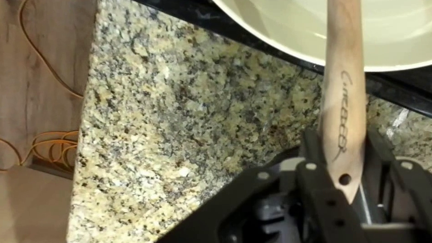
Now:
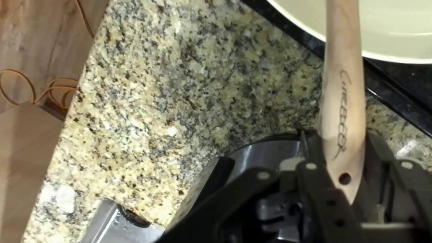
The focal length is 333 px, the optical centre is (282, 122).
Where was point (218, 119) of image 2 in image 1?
[227, 149]
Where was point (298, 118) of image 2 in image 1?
[305, 129]
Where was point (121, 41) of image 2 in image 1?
[112, 99]
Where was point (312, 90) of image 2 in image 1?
[313, 100]
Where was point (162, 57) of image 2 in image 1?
[158, 104]
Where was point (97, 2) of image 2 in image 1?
[59, 49]
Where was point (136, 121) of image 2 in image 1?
[145, 170]
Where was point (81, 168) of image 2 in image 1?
[101, 229]
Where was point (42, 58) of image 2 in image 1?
[18, 118]
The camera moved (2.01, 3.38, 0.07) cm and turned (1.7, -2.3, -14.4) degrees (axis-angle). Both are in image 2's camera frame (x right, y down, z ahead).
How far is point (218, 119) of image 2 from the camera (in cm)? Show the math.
In image 1: (227, 149)
Lens distortion: small
Without the rotation = (227, 149) rotated by (-1.7, 2.3, 14.4) degrees = (234, 146)
Shift in y = 146 - 119 = 27 px
Pixels from centre = 146 - 122 = 24 px
Depth = (focal length * move down - pixels from centre * move ahead) / shift = (333 * 3.38 - 24 * 0.07) / 27 = (1125.54 - 1.68) / 27 = 1123.86 / 27 = 41.6 cm
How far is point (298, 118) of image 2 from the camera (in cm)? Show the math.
In image 1: (305, 129)
Lens distortion: small
Without the rotation = (305, 129) rotated by (-1.7, 2.3, 14.4) degrees = (315, 146)
Shift in y = 146 - 118 = 28 px
Pixels from centre = 146 - 122 = 24 px
Depth = (focal length * move down - pixels from centre * move ahead) / shift = (333 * 3.38 - 24 * 0.07) / 28 = (1125.54 - 1.68) / 28 = 1123.86 / 28 = 40.1 cm
